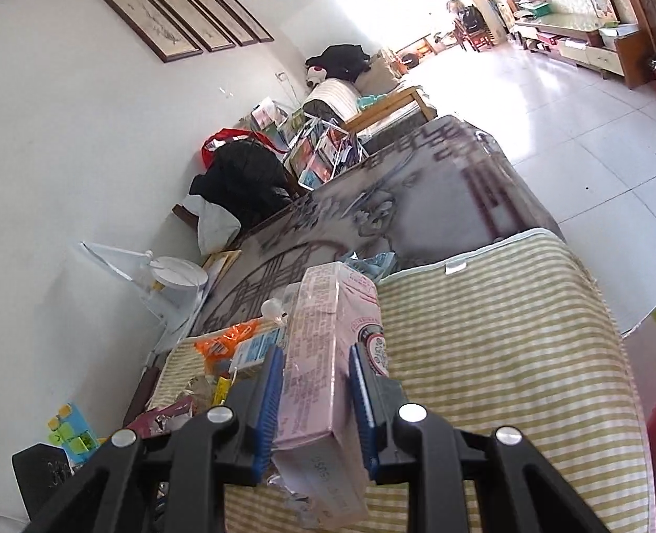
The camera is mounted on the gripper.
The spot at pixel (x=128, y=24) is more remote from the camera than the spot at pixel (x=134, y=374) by 35.4 centimeters.
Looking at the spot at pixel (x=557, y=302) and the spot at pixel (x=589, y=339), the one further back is the spot at pixel (x=557, y=302).
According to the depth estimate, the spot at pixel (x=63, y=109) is 70.4 centimeters from the camera.
